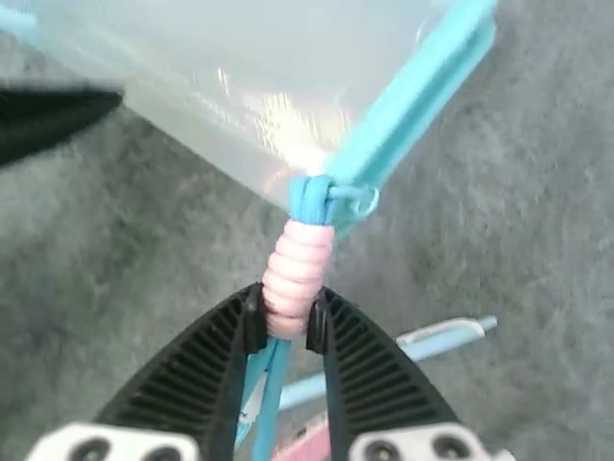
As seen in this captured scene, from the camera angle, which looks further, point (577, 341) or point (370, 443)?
point (577, 341)

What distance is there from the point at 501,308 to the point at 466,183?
7.6 centimetres

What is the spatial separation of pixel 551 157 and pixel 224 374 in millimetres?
237

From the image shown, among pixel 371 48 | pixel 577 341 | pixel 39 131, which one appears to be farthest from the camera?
pixel 577 341

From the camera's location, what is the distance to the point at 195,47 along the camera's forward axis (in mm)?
236

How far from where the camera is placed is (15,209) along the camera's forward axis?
0.230m

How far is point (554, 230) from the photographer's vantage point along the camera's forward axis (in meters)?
0.256

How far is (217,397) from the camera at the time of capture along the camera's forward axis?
0.291 feet

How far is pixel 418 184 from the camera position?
0.249m

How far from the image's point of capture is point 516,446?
0.255 meters

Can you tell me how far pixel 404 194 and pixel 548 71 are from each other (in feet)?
0.369

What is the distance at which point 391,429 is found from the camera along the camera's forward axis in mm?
81

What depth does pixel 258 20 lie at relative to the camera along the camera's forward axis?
0.238 meters

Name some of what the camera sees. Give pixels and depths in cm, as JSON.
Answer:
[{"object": "pale blue pen", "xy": [437, 334], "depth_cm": 24.6}]

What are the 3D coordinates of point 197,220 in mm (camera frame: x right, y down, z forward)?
(-66, -6, 238)

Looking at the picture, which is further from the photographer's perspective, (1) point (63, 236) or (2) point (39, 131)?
(1) point (63, 236)

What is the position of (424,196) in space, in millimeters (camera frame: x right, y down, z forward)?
(62, -20, 249)

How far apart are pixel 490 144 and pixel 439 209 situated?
4.9 centimetres
